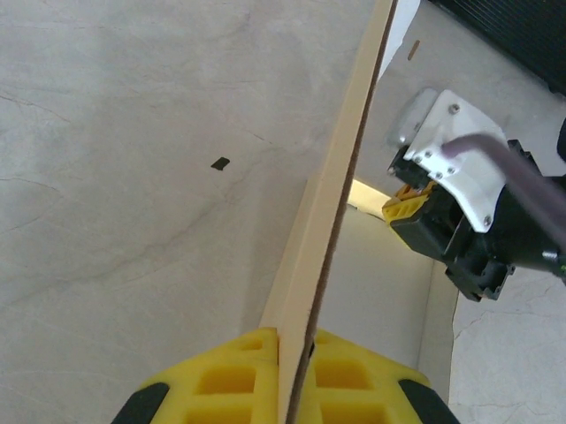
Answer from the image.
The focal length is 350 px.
Work out how far pixel (363, 266) is from the camera's viewpoint. (Unit: cm)
30.3
What's the camera depth reading for pixel (161, 118)? (Unit: cm)
28.2
Find the depth of pixel (370, 134). (Unit: cm)
35.3
